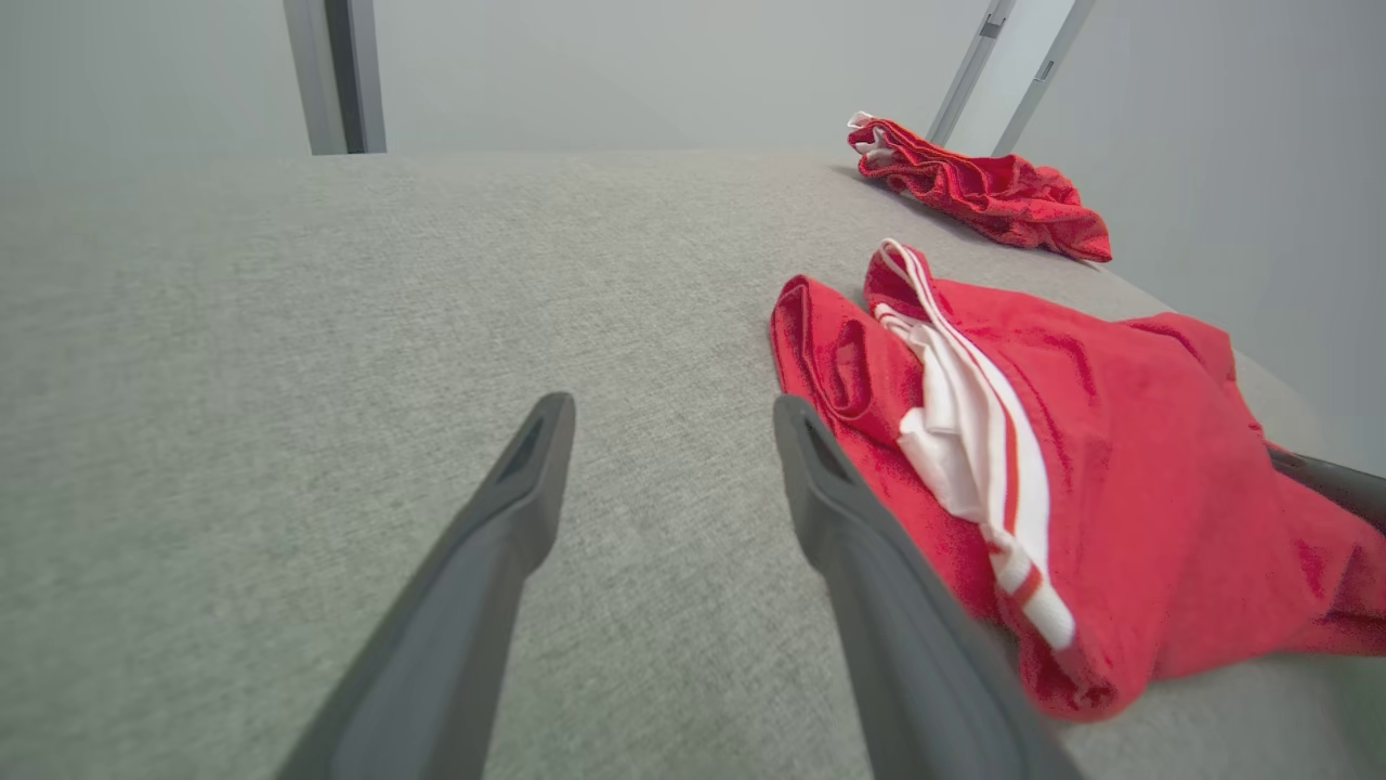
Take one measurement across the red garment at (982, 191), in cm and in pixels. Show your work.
Actual size ≈ 18.6 cm
Edges: (861, 158), (1104, 225)
Size in pixels = √((1104 − 861)² + (225 − 158)²) = 252 px
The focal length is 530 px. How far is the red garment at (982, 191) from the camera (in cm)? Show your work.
Depth = focal length × actual size ÷ size in pixels = 530 × 18.6 ÷ 252 = 39.1 cm
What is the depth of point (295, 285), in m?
0.174
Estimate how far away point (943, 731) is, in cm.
5.2
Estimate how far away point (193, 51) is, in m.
0.410
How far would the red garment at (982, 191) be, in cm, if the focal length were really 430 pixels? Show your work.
Depth = focal length × actual size ÷ size in pixels = 430 × 18.6 ÷ 252 = 31.7 cm
